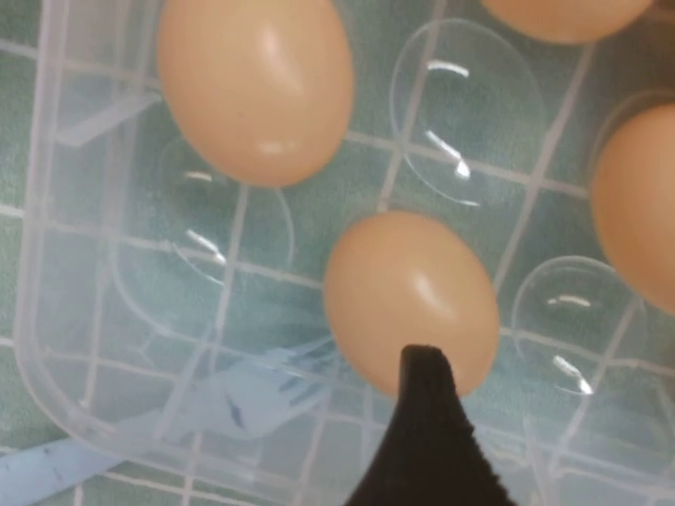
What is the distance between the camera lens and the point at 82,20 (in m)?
0.13

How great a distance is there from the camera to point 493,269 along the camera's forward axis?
0.623 feet

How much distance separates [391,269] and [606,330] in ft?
0.27

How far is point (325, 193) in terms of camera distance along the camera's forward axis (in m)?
0.18

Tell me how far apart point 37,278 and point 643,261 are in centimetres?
13.3

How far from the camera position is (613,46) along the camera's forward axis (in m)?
0.16

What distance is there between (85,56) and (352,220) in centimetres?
8.4

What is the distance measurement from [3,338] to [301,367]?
10.1 centimetres

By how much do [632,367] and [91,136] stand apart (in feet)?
0.55

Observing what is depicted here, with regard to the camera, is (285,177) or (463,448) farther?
(285,177)

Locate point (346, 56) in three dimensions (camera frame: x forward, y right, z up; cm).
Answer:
(13.9, 0.2, 4.4)

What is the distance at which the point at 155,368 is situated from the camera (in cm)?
21.5

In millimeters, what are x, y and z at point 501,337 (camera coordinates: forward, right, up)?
(199, 50, -24)

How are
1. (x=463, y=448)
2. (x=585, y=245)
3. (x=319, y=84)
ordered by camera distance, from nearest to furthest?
(x=463, y=448), (x=319, y=84), (x=585, y=245)

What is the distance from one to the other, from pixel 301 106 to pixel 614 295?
113 mm

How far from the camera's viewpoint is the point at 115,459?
0.23 meters

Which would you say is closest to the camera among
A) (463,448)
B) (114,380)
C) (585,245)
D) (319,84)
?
(463,448)

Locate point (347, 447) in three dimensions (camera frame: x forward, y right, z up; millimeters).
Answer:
(218, 3, -64)

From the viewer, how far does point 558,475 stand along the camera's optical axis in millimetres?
220

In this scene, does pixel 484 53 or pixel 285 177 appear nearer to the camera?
pixel 285 177

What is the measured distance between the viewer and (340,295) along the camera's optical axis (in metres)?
0.16

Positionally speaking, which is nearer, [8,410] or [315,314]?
[315,314]

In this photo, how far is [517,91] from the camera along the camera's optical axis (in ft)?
0.55
